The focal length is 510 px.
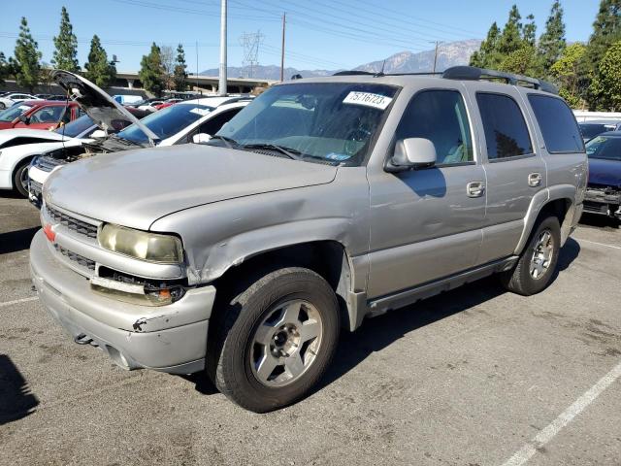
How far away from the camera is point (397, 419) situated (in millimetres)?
3068

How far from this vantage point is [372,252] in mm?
3271

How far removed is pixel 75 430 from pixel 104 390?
411mm

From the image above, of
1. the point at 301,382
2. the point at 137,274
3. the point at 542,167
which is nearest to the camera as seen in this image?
the point at 137,274

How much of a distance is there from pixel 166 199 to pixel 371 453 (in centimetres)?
172

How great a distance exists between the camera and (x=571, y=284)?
590cm

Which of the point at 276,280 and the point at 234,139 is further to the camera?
the point at 234,139

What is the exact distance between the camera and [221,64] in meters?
19.3

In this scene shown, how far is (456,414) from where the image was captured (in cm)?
316

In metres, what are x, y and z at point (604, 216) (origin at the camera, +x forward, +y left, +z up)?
(9.19, -5.24, 0.30)

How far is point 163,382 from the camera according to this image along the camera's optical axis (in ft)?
11.0

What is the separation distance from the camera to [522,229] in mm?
4629

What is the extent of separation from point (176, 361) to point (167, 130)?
512cm

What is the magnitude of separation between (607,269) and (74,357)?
6305 millimetres

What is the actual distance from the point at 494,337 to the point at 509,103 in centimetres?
205

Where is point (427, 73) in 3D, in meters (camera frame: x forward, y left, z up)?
(4.32, -0.98, 1.34)

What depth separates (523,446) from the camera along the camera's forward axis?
2.90 m

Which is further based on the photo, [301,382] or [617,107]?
[617,107]

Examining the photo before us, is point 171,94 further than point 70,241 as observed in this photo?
Yes

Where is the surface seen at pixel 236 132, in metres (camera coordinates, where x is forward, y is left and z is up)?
(3.98, 0.57, 0.78)

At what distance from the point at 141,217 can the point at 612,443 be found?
291 cm

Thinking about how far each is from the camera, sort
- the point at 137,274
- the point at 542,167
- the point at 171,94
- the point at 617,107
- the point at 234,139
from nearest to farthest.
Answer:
the point at 137,274, the point at 234,139, the point at 542,167, the point at 617,107, the point at 171,94

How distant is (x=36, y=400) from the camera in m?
3.05
